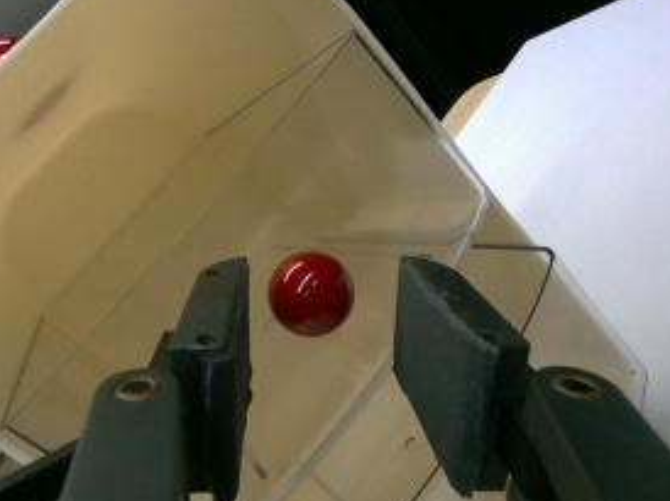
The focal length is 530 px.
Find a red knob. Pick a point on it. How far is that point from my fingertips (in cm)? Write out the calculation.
Where the fingertips would meet: pixel (326, 299), depth ≈ 11.4 cm
Red knob: pixel (311, 294), depth ≈ 9.3 cm
Forward = object depth - fingertip depth = 9.3 - 11.4 = -2.1 cm
Right of the fingertips ≈ -0.4 cm
Down from the fingertips ≈ -0.2 cm
Straight-line distance = √(forward² + right² + down²) = √((-2.1)² + (-0.4)² + (-0.2)²) = 2.1 cm
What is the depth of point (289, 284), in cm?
8.9
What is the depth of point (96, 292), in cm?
24.2
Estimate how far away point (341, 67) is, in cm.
14.7
